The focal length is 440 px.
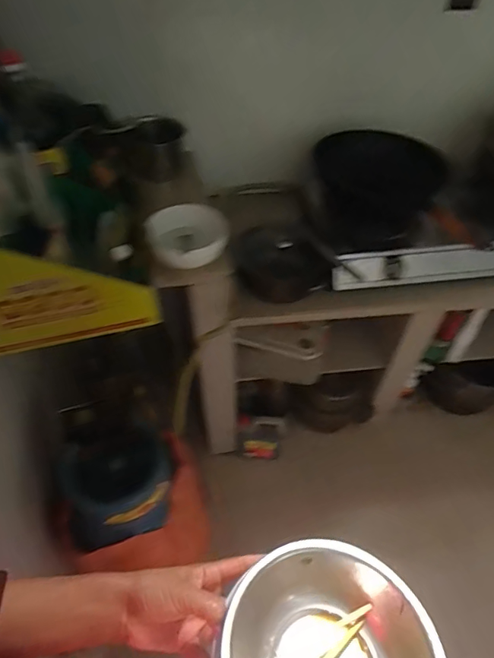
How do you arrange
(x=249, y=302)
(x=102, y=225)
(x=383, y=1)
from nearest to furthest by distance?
(x=102, y=225) < (x=249, y=302) < (x=383, y=1)

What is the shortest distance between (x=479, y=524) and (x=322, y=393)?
73.6 centimetres

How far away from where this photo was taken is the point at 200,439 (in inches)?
58.13

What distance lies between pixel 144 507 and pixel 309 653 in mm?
456

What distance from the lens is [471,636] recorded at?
1402 millimetres

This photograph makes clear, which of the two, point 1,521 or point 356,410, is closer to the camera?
point 1,521

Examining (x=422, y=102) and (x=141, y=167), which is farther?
(x=422, y=102)

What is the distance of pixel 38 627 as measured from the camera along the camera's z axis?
1.210 ft

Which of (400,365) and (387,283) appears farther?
(400,365)

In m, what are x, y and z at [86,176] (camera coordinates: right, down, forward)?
(-0.316, -0.300, 0.856)

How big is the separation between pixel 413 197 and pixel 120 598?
1.616 meters

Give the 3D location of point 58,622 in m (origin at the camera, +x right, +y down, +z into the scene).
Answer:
(-0.162, 0.253, 0.375)

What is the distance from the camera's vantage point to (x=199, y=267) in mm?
885

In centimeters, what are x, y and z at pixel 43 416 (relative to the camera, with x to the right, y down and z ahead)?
(-40.3, 17.4, 86.3)

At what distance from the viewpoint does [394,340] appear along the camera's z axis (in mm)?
1293

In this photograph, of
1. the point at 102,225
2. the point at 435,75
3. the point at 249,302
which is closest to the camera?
the point at 102,225

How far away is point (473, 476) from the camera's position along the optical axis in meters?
1.603

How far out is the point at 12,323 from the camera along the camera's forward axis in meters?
0.702

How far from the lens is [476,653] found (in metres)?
1.371

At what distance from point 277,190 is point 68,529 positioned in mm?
1118

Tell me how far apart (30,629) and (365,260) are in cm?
89.9

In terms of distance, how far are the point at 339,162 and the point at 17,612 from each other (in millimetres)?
1446

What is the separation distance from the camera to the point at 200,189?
3.903ft
